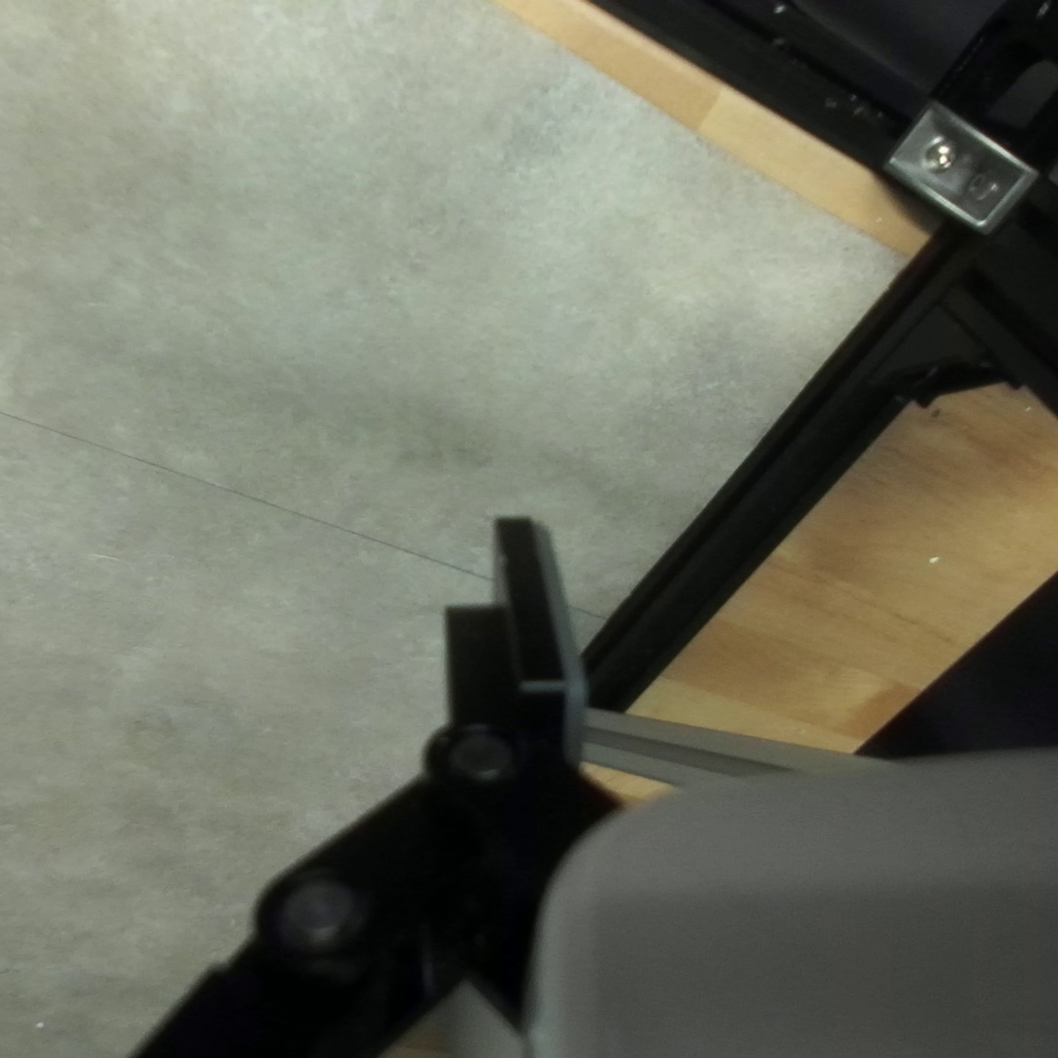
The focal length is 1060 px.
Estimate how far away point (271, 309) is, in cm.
30.9
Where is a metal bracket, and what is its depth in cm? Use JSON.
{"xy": [951, 163], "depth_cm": 29.2}
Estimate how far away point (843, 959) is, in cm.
6.9
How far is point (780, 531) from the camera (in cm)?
35.7
